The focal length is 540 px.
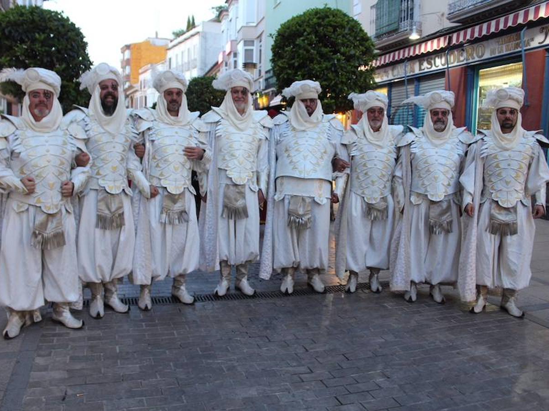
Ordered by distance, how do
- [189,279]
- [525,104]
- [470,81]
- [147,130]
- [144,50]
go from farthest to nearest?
[144,50] → [470,81] → [525,104] → [189,279] → [147,130]

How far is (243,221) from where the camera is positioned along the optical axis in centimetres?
526

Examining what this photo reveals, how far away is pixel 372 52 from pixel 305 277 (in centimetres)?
746

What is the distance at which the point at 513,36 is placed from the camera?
11508mm

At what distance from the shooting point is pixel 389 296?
5.52 metres

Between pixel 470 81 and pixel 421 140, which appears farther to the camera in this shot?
pixel 470 81

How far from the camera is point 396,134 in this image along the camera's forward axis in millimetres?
5562

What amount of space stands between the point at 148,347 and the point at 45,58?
7.38 m

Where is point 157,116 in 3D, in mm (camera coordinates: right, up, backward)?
(-1065, 811, -4853)

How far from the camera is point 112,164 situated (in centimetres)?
450

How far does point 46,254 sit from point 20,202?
453 millimetres

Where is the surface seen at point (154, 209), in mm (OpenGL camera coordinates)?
(-1079, -39, -4822)

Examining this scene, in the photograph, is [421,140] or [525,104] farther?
[525,104]

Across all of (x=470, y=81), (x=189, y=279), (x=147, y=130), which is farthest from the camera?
(x=470, y=81)

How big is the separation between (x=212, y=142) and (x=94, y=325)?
1.99 metres

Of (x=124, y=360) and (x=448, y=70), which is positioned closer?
(x=124, y=360)

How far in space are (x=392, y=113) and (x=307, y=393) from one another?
14002 mm

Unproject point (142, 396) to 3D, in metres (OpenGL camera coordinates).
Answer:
(-0.80, -1.16, -3.25)

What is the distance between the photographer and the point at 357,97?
552 cm

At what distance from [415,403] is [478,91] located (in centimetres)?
1132

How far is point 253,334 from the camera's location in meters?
4.34

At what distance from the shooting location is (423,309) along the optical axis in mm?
5114

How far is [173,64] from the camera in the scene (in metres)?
62.1
